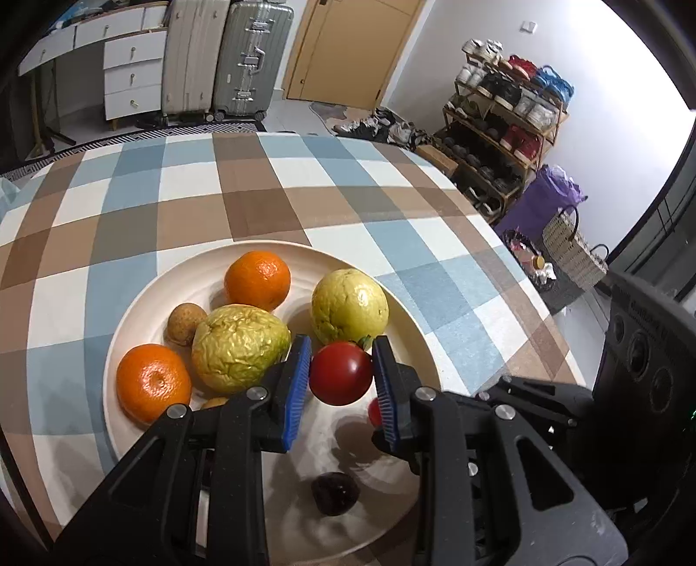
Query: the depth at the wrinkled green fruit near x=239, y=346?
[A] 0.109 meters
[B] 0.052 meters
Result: [A] 0.109 meters
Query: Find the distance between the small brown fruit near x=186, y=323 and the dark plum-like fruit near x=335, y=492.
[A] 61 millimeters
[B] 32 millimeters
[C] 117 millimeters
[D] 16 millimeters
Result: [C] 117 millimeters
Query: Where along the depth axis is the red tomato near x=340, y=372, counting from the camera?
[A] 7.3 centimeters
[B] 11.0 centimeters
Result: [B] 11.0 centimeters
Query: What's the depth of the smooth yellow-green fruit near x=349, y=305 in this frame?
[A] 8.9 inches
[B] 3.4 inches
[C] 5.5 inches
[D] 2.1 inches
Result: [C] 5.5 inches
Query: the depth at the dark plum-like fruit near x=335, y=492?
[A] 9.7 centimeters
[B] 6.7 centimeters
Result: [A] 9.7 centimeters
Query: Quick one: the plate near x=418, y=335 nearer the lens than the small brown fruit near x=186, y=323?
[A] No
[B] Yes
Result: [A] No
